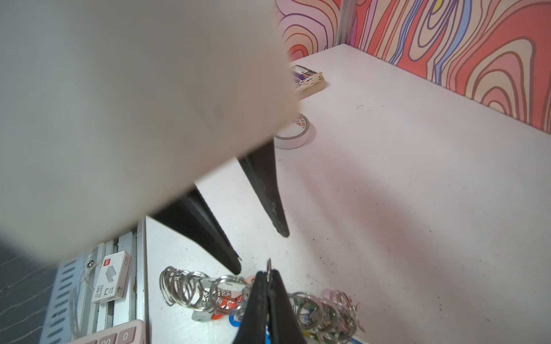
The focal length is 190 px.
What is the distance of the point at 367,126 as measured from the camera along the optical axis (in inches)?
16.19

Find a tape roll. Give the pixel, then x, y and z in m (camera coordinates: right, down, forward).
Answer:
(293, 132), at (0.062, -0.076, 0.412)

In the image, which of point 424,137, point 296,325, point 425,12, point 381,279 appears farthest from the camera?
point 425,12

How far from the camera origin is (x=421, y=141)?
37.0 cm

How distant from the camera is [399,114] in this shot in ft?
1.391

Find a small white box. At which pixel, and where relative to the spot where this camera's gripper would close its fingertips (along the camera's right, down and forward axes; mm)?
[112, 277], offset (-206, 86, 169)

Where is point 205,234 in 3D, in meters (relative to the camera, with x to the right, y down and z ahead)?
(-0.030, 0.030, 0.098)

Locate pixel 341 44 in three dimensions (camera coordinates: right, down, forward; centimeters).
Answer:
(28.5, -44.2, 71.5)

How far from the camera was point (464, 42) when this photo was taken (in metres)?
0.436

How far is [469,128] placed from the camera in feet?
1.237

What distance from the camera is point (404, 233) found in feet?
0.885

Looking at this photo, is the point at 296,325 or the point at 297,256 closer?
the point at 296,325

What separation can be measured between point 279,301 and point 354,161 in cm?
33.5

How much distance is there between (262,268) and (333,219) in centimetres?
12.4

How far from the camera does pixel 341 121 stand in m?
0.431

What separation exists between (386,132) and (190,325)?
17.70 inches

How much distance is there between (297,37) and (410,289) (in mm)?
699

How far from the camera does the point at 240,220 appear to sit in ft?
1.019

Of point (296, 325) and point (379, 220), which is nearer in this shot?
point (296, 325)
